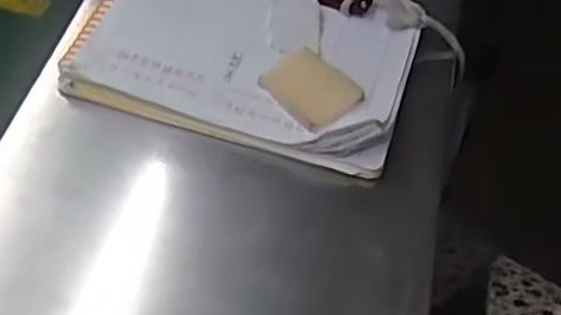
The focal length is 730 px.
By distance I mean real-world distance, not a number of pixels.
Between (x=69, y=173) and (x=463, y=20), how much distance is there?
3.030ft

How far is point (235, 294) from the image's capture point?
1.266 feet

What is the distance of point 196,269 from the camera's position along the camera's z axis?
390 mm

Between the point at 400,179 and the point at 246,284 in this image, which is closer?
the point at 246,284

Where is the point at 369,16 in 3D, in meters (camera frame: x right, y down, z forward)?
(0.061, -0.097, 0.500)

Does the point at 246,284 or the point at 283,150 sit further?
the point at 283,150

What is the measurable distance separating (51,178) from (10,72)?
0.12 meters

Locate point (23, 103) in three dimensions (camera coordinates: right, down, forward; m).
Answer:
(-0.169, -0.036, 0.465)

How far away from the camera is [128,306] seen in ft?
1.22

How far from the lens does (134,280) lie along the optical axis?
0.38 m

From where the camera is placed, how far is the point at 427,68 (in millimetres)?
522

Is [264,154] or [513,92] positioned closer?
[264,154]

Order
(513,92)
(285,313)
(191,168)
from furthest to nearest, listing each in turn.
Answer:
1. (513,92)
2. (191,168)
3. (285,313)

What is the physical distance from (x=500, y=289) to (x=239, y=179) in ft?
0.76

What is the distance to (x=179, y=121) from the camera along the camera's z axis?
17.33 inches

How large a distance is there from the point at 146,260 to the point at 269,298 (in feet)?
0.23

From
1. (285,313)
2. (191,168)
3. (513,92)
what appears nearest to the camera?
(285,313)

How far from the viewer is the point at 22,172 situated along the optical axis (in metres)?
0.42

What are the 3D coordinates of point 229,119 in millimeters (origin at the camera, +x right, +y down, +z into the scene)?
(-31, -23, 442)

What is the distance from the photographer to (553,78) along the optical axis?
1702 millimetres

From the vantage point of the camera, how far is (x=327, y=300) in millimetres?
390

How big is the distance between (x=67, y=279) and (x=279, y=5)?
0.782 feet

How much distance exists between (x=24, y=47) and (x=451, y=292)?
363mm
